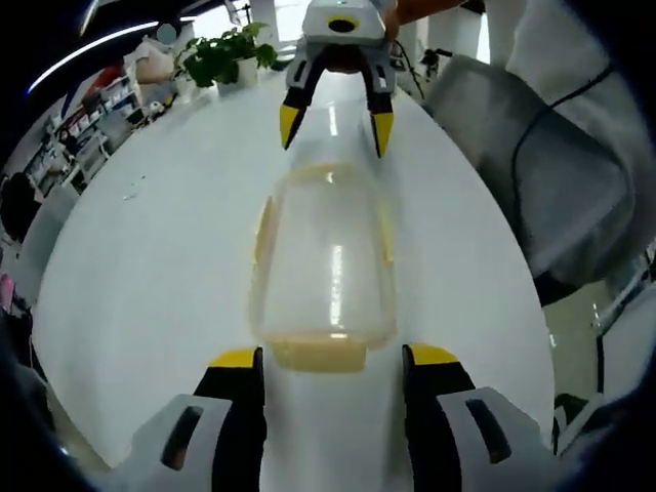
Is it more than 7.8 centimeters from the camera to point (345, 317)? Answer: yes
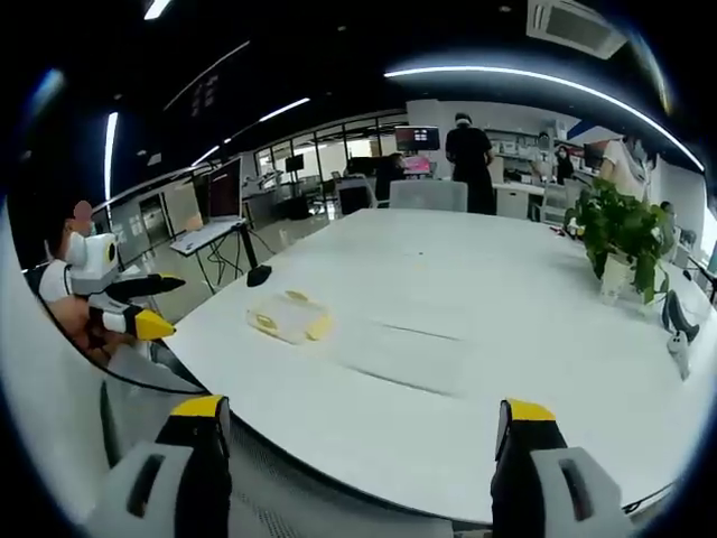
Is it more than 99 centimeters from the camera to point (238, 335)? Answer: no
